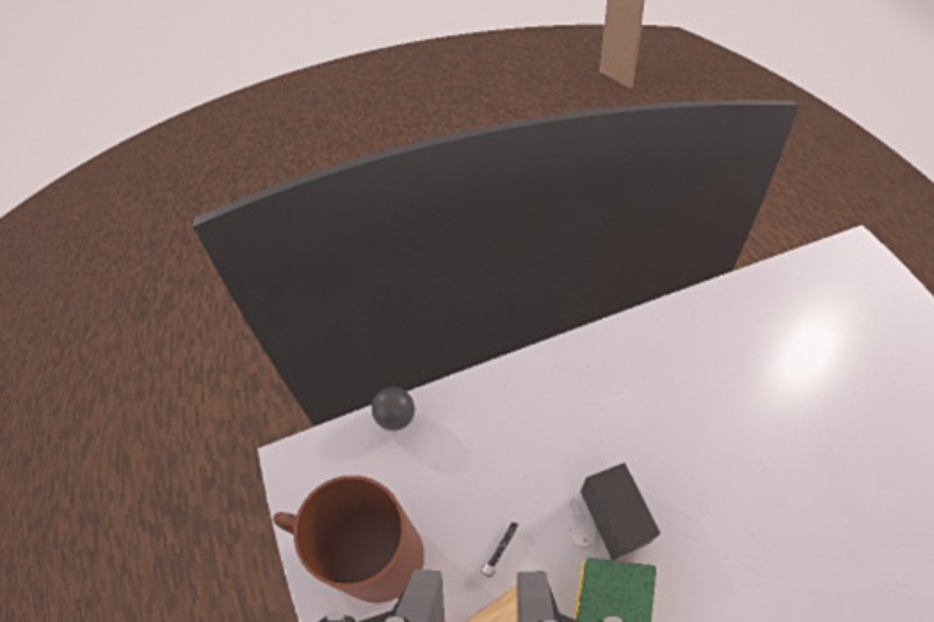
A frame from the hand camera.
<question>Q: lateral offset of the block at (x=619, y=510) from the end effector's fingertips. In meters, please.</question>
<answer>0.103 m to the right</answer>
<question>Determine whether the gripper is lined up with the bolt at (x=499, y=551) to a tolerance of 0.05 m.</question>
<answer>no</answer>
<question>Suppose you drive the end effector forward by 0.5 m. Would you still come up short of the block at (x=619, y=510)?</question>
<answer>no</answer>
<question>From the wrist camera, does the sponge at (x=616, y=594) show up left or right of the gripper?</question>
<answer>right</answer>
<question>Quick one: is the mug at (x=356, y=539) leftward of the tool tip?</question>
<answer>yes</answer>
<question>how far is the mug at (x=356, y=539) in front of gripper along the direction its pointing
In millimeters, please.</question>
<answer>254 mm</answer>
